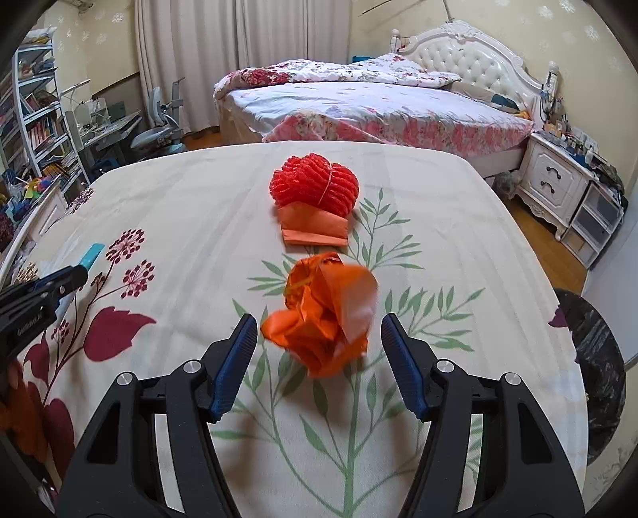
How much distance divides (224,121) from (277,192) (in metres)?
2.005

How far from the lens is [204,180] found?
291 mm

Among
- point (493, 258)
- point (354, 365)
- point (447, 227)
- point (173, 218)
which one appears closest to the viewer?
point (354, 365)

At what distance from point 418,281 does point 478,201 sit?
161mm

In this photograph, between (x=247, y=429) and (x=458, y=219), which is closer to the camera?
(x=247, y=429)

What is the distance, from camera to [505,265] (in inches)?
6.96

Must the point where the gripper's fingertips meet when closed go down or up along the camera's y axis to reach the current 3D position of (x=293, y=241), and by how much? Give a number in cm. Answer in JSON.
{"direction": "up", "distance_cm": 4.9}

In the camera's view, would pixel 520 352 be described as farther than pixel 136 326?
No

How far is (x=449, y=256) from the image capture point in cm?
18.7

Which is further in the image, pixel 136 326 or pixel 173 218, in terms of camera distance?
pixel 173 218

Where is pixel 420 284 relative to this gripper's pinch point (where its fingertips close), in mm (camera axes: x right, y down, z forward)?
(72, -17, 41)

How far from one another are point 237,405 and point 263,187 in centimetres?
22.6

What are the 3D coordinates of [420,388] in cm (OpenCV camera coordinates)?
(3.3, 4.3, 6.7)

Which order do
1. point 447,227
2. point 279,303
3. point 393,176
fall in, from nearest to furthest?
point 279,303 → point 447,227 → point 393,176

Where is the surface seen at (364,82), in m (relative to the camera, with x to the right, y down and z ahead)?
(0.250, -0.985, 1.115)

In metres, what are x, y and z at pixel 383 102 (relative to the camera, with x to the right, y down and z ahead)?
(0.213, -0.521, 0.687)

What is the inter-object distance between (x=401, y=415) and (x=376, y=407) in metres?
0.015

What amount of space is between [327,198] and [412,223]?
8.4cm

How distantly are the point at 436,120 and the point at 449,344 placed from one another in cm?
83.1

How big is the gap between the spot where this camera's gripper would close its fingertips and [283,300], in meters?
0.044

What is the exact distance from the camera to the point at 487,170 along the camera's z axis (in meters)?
1.056

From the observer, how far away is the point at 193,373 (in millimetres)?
67

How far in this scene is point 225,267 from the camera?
186 millimetres

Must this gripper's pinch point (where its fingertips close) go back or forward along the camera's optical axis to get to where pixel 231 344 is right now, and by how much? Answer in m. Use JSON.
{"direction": "back", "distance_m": 0.041}

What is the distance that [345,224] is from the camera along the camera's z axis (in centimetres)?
19.5

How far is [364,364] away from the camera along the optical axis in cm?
13.2

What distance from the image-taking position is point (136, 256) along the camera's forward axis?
197 mm
